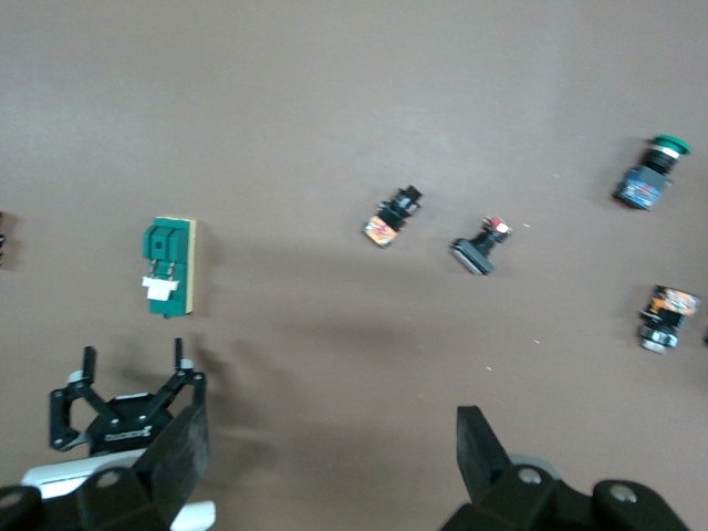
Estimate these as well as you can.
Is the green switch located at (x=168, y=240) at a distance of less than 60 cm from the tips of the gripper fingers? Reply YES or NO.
YES

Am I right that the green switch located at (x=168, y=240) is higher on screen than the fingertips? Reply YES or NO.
YES

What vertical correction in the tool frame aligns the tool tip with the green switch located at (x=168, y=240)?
up 5.1 cm

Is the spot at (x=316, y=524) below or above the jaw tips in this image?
below

